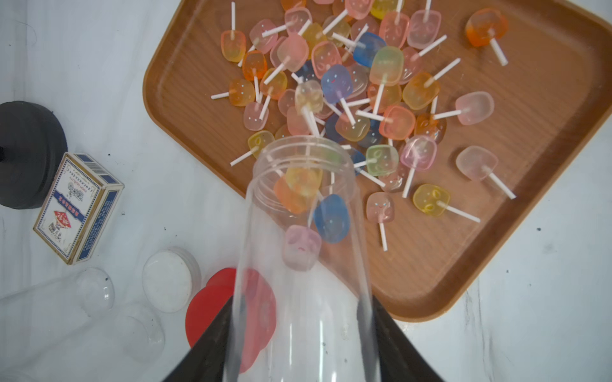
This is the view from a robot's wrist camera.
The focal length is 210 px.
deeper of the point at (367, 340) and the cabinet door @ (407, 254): not in view
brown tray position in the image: (472, 246)
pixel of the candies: (358, 92)
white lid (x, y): (169, 279)
